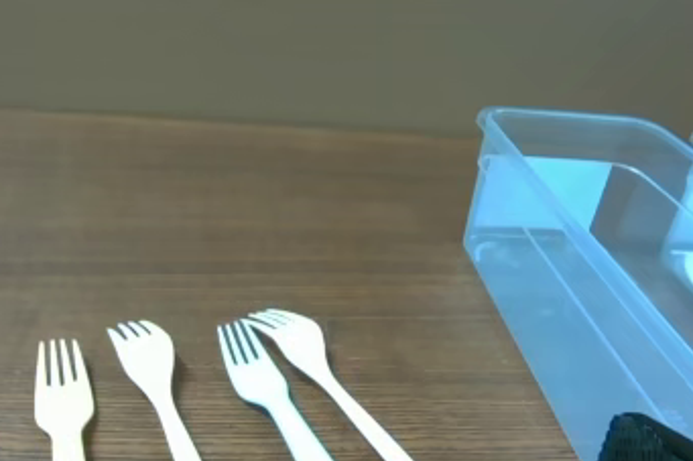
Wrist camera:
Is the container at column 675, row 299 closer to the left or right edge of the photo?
Right
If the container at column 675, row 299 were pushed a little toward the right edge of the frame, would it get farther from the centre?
Yes
